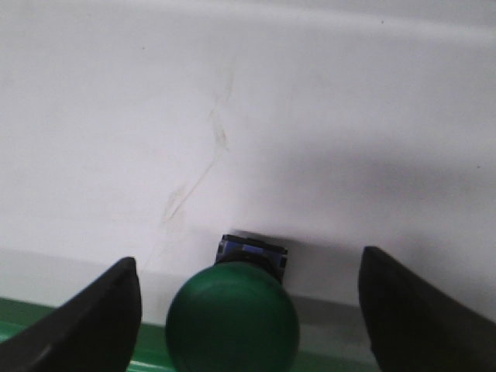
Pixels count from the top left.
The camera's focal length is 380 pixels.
How much space is there between your fingertips and the green button, in cm? Round it.
Answer: 2
